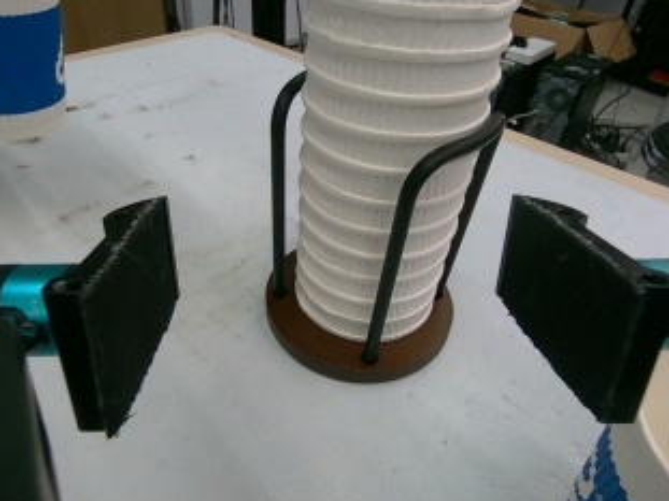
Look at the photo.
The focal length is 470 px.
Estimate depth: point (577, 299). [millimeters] 89 mm
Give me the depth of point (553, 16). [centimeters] 245.0 cm
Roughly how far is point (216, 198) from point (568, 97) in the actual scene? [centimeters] 158.0 cm
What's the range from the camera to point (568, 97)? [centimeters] 159.4 cm
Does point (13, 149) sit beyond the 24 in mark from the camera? nope
